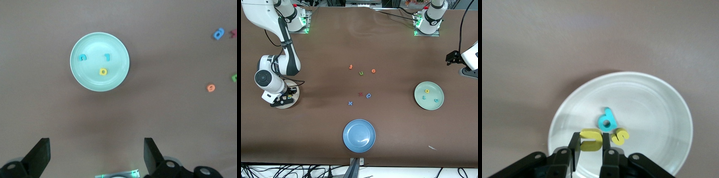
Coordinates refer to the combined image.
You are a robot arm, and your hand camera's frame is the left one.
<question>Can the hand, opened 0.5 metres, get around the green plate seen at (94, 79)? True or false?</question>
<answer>True.</answer>
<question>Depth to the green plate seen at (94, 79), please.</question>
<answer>Around 0.561 metres.</answer>
